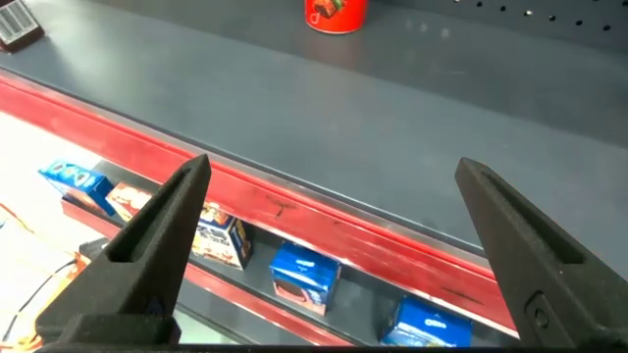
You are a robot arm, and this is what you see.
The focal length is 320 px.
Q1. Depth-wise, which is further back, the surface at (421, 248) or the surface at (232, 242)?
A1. The surface at (232, 242).

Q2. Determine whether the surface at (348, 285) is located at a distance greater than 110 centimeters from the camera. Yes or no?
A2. No.

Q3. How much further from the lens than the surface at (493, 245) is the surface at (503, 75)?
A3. 25.0 centimeters.

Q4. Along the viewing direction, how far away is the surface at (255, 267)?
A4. 61.0 centimeters.

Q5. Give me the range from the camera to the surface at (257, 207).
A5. 28.9 centimeters.

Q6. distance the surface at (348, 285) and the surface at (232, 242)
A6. 22.4 centimeters.

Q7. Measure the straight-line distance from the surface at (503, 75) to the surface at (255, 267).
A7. 49.7 centimeters.

